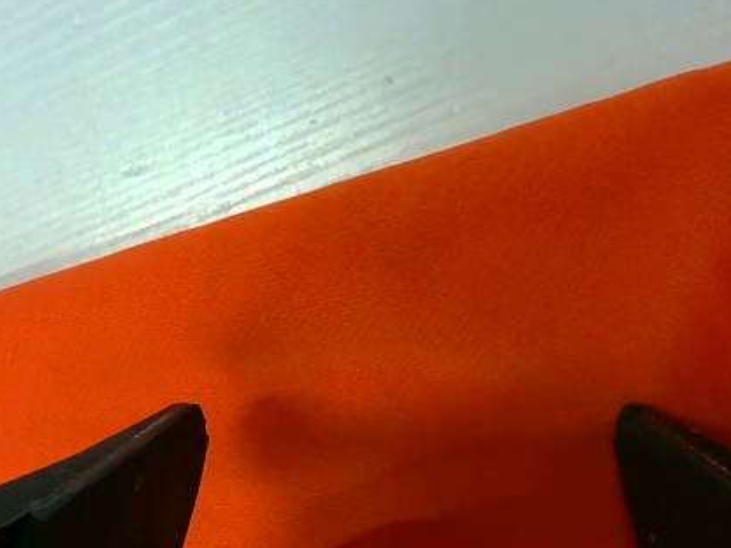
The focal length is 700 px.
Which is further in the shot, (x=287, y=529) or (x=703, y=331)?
(x=287, y=529)

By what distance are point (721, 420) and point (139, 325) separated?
0.12 meters

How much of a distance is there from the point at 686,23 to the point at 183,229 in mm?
123

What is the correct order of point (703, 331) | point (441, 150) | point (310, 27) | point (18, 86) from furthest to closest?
1. point (18, 86)
2. point (310, 27)
3. point (441, 150)
4. point (703, 331)

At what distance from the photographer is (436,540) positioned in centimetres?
14.1

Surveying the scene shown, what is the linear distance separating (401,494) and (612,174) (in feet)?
0.25

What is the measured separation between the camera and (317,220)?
14.8 cm

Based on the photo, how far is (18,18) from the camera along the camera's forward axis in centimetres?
18.6

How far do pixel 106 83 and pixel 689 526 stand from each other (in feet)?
0.54

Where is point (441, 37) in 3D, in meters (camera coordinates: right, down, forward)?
(0.017, -0.052, 0.156)

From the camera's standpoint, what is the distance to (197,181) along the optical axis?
17.4cm

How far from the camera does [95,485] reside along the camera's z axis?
0.10 metres

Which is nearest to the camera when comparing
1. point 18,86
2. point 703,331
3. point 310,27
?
point 703,331

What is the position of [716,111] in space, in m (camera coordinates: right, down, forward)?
(0.063, -0.029, 0.123)

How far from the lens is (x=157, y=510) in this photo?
122 millimetres

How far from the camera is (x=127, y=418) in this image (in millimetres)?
164

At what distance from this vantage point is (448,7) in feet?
0.51

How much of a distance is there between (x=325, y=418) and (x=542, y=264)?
0.06 m

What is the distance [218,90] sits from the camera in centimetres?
17.2

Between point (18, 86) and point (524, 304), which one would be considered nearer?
point (524, 304)

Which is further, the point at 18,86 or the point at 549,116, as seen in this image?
the point at 18,86

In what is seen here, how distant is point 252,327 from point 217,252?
19 millimetres

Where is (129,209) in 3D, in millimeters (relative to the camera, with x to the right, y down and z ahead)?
(-59, -16, 180)
